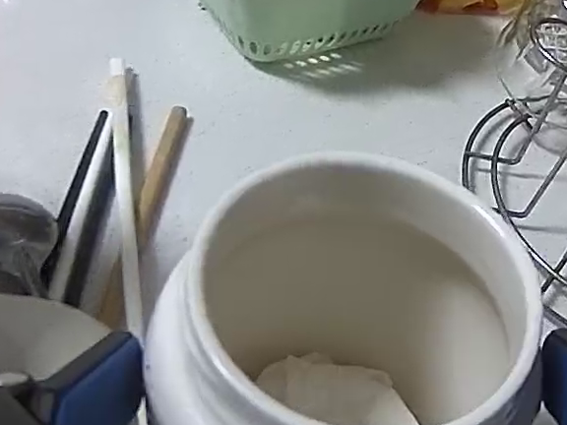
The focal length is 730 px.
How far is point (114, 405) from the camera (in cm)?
10.9
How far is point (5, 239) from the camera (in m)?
0.27
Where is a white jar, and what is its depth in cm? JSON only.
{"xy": [351, 258], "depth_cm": 14.7}
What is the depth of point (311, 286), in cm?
14.9
